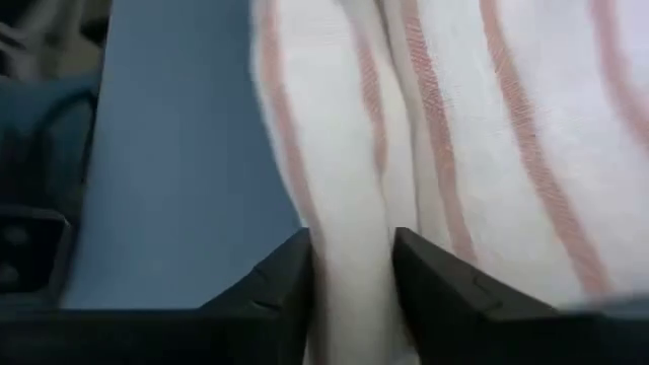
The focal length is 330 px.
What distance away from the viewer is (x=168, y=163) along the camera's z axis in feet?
0.59

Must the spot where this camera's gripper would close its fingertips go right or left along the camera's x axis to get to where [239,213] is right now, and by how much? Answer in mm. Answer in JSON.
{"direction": "left", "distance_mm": 52}

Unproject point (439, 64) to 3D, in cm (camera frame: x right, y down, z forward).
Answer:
(4.6, -4.9, 13.3)

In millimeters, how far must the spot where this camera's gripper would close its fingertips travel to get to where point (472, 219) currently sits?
45

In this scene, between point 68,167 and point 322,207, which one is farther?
point 68,167

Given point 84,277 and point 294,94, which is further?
point 84,277

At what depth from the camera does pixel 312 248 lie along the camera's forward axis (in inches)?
3.57

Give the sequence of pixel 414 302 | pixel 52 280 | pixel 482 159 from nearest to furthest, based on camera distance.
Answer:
pixel 414 302 → pixel 482 159 → pixel 52 280

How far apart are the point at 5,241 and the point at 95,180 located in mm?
50

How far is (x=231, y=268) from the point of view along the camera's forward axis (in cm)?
15.4

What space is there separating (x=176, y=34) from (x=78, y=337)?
0.662 feet

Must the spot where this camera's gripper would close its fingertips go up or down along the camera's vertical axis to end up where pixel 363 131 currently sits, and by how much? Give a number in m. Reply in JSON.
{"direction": "up", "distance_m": 0.036}

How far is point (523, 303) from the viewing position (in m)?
0.06

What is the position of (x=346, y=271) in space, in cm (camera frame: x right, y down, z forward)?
(0.6, 2.4, 9.0)

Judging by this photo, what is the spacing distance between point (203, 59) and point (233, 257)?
4.41 inches

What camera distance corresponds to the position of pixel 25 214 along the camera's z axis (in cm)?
16.6

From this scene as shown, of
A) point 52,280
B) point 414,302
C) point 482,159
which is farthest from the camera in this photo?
point 52,280

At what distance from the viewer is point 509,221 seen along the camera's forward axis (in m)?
0.12

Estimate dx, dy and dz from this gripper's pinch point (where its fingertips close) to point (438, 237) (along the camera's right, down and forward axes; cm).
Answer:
(3.1, 0.1, 1.1)

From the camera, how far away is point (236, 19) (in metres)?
0.18

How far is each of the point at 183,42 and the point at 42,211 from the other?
0.397 ft

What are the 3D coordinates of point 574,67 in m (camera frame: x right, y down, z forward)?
(0.095, -0.044, 0.124)

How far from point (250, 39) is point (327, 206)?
0.407 ft

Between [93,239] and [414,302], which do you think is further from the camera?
[93,239]

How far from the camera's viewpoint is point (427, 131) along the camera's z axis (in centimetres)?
12.9

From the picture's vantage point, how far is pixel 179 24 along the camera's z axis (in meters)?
0.20
